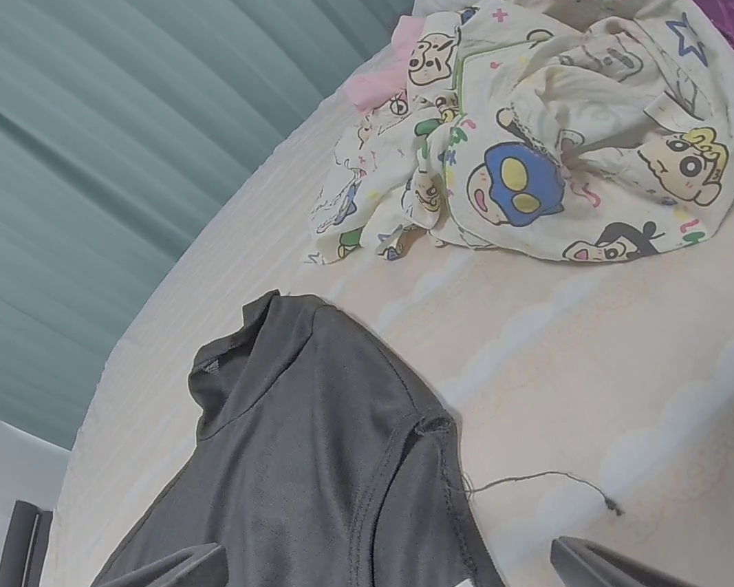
What's the spatial distance between pixel (344, 577) and pixel (311, 131)? Measure in centimeters. Number only.
90.3
Pixel (154, 198) is it farther from camera than pixel (94, 562)?
Yes.
Between pixel (209, 212) and pixel (513, 562), how far is it? Measure in centimeters. Number only.
161.6
Camera distance of pixel (209, 212)? Measure in centimeters. Number only.
147.5
